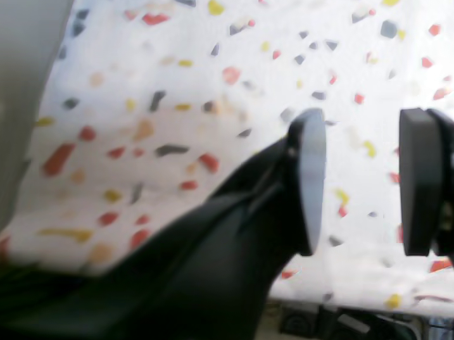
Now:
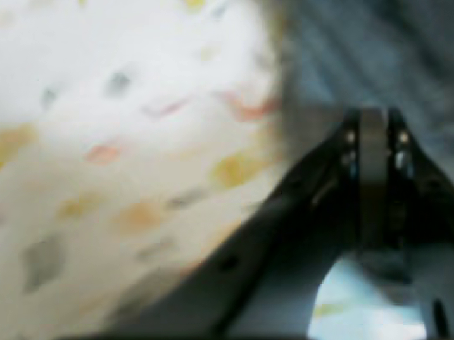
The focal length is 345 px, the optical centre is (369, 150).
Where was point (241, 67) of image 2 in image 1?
out of view
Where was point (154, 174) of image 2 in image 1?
out of view
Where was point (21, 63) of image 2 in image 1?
out of view
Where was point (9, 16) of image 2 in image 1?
out of view
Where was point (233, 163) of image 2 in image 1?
out of view
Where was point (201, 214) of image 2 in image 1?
out of view
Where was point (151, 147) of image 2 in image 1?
out of view
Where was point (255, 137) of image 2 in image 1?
out of view
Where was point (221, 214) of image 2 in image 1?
out of view
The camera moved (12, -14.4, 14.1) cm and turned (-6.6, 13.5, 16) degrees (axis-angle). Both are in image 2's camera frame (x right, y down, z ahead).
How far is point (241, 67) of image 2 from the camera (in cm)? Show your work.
Match in image 1: out of view, so can't triangulate
Estimated depth ≈ 12.9 cm
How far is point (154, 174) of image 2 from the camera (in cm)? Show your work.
Match in image 1: out of view, so can't triangulate
Estimated depth ≈ 11.7 cm
